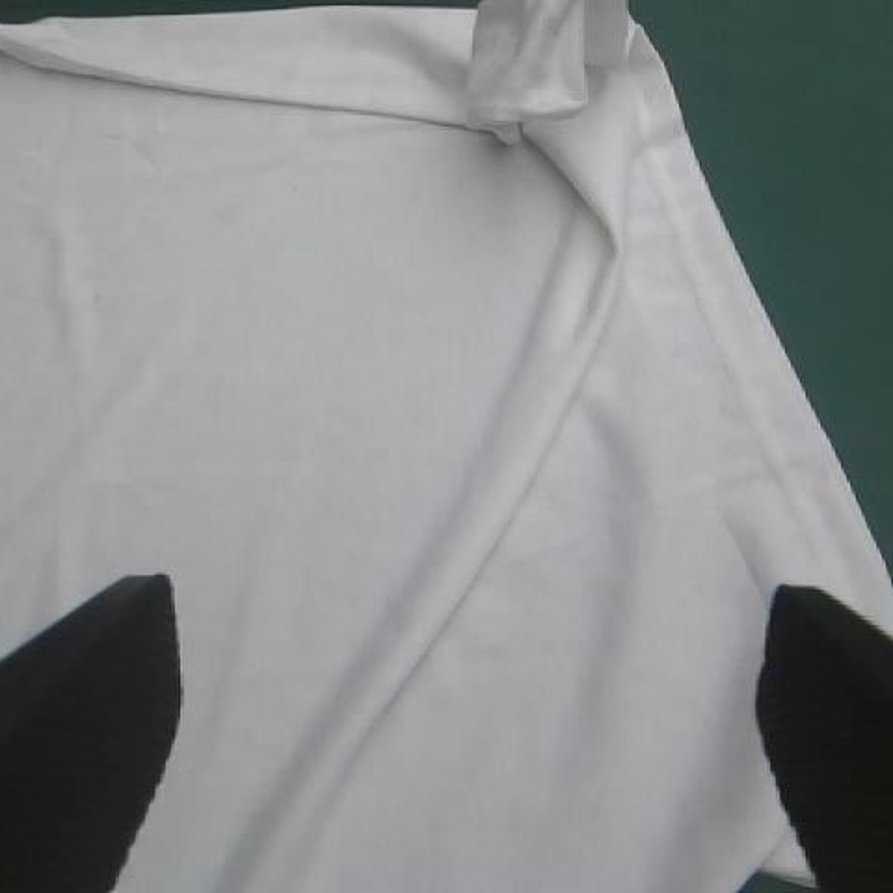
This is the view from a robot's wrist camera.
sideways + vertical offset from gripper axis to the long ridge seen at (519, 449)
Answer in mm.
23 millimeters to the right; 86 millimeters down
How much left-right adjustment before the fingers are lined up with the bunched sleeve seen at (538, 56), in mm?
29 millimeters to the right
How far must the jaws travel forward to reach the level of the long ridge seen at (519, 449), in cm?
26.1 centimeters
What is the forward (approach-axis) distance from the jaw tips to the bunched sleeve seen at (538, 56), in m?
0.302 meters
